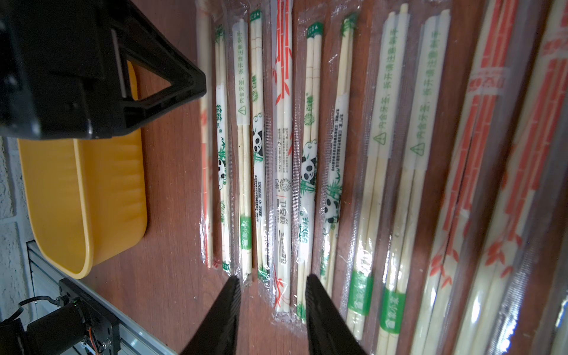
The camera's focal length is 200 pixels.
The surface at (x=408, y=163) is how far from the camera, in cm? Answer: The depth of the surface at (x=408, y=163) is 11.4 cm.
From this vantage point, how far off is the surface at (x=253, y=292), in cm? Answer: Along the camera's viewing axis, the surface at (x=253, y=292) is 17.8 cm out.
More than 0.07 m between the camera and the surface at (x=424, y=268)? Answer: Yes
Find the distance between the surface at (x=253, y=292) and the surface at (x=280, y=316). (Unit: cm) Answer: Measured point to point, the surface at (x=253, y=292) and the surface at (x=280, y=316) are 3.0 cm apart.
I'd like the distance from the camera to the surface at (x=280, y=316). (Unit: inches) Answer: The surface at (x=280, y=316) has a depth from the camera of 6.6 in.
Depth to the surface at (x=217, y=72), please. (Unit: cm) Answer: The z-distance from the camera to the surface at (x=217, y=72) is 16.7 cm.
